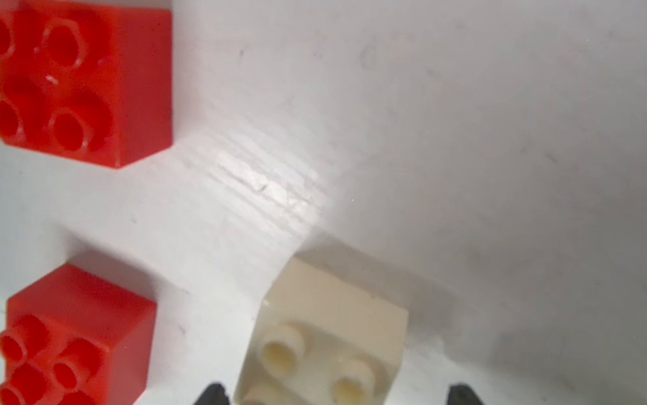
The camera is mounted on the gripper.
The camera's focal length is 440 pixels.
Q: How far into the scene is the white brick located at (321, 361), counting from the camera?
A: 93 mm.
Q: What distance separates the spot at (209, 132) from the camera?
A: 105 mm.
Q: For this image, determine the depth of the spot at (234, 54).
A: 97 mm.
